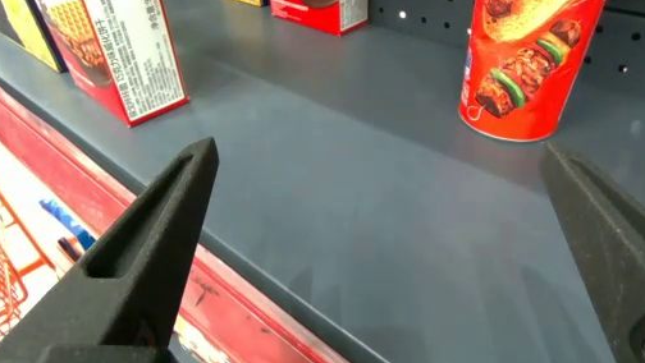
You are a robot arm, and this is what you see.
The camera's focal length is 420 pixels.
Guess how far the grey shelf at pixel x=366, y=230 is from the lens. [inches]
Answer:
Its depth is about 9.6 in.
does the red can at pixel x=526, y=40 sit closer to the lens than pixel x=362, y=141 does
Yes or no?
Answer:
yes
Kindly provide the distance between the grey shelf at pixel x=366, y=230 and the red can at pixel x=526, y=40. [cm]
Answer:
Roughly 15.5 cm in a straight line.
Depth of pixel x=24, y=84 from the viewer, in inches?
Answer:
Roughly 14.9 in.
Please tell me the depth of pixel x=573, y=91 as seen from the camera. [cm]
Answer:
Around 34.6 cm.
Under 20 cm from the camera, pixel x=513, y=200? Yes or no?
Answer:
no
